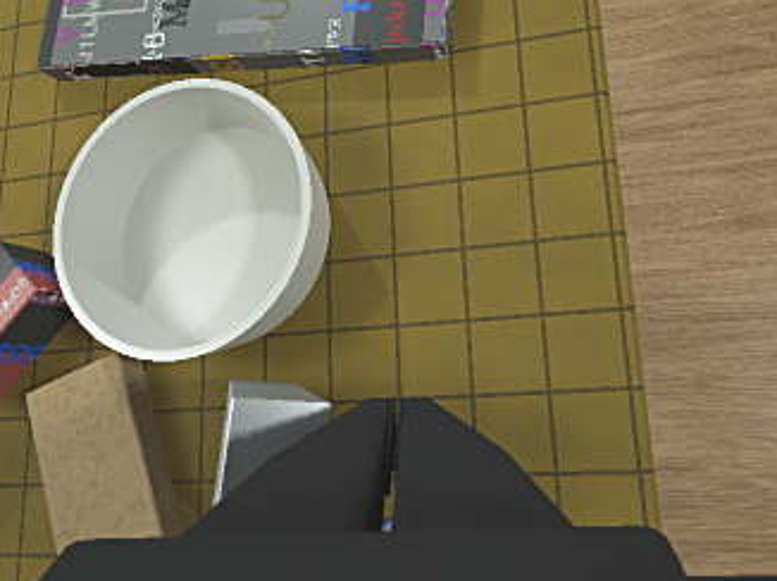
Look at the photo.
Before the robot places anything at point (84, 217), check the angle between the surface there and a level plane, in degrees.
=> 80°
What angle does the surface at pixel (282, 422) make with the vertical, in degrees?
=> 58°
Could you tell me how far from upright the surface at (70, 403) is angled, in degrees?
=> 90°
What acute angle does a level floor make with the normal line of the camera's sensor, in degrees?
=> 71°
